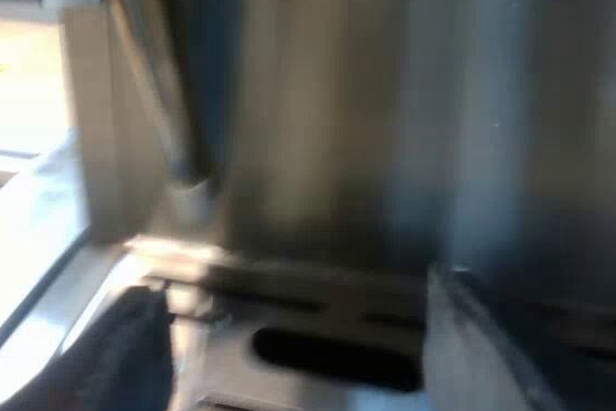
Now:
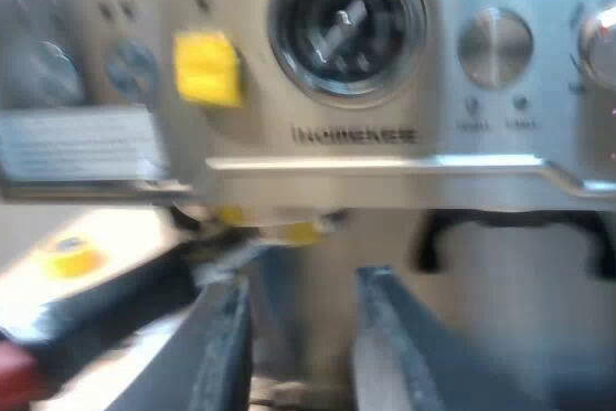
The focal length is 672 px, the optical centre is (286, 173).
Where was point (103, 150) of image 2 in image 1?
out of view
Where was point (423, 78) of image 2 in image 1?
out of view
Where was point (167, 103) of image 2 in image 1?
out of view
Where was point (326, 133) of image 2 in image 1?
out of view
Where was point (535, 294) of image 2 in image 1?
out of view
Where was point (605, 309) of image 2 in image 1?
out of view
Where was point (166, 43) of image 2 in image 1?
out of view
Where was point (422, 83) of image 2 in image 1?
out of view
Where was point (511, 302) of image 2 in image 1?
out of view
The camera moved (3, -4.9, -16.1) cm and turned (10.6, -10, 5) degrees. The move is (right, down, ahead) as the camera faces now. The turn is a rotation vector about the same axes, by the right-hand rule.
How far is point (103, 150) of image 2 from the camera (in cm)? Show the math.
Same point in image 1: out of view, so can't triangulate
Estimated depth: about 25.7 cm
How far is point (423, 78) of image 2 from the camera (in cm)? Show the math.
Same point in image 1: out of view, so can't triangulate
Estimated depth: about 20.9 cm
